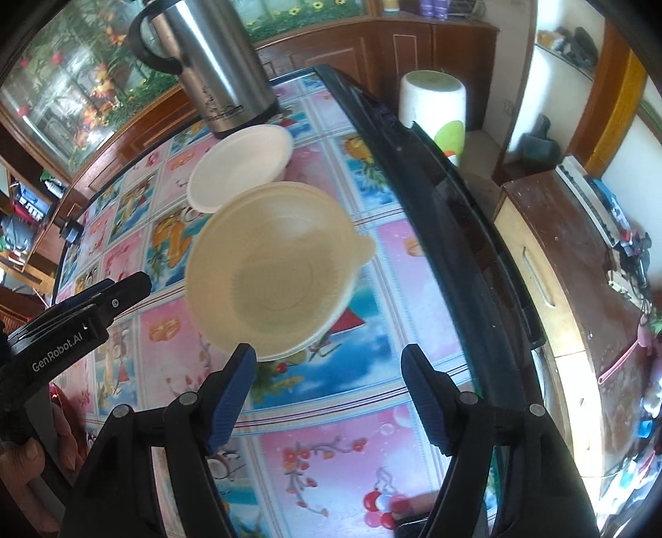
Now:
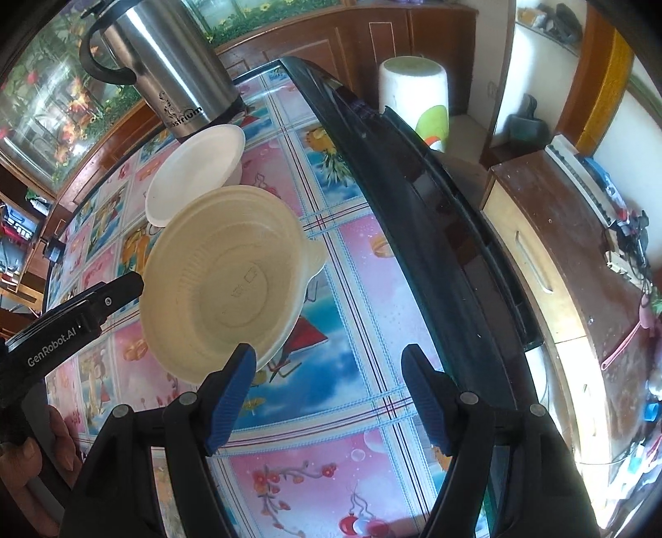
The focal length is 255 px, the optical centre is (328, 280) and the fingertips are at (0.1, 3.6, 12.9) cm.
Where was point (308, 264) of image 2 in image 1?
[356, 258]
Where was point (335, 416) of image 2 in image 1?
[368, 392]
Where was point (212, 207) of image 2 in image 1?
[264, 199]
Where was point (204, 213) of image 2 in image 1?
[255, 204]
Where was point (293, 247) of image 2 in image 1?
[343, 243]
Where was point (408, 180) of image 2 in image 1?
[435, 191]
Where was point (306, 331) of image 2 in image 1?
[346, 316]
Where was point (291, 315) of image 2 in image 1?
[338, 302]
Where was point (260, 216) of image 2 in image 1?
[310, 212]
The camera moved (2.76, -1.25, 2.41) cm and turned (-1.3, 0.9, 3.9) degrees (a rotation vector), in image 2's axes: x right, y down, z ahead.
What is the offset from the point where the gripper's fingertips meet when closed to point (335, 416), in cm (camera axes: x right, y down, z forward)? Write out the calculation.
Same point in image 1: (368, 392)
Lens distortion: too large to triangulate
Estimated depth ≈ 15.0 cm
Right of the camera ≈ 0.4 cm
Down from the camera ≈ 8.8 cm
From the fingertips = (right, down, depth) - fingertips = (0.4, 8.8, 15.0) - (0.1, 3.6, 12.9) = (0.3, 5.2, 2.1) cm
Is that point where the fingertips would close? no
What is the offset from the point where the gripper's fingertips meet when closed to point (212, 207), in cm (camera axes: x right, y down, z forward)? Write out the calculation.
Same point in image 1: (264, 199)
Lens distortion: too large to triangulate
Estimated depth ≈ 17.8 cm
Right of the camera ≈ -9.0 cm
Down from the camera ≈ -5.7 cm
From the fingertips = (right, down, depth) - fingertips = (-9.0, -5.7, 17.8) - (0.1, 3.6, 12.9) = (-9.1, -9.3, 4.9) cm
Is that point where the fingertips would close? no
